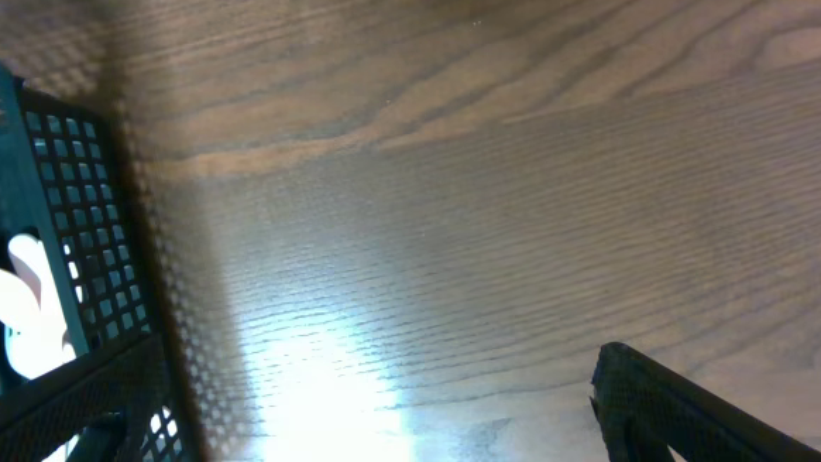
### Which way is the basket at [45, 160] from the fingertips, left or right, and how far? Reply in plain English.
To be in line with the basket, the fingertips should slide 15.4 centimeters to the left.

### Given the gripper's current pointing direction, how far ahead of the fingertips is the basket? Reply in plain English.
Counting only the direction the gripper points, the basket is ahead of the jaw tips by 12.8 centimeters.

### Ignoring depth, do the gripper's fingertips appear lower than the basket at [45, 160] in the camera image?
Yes.

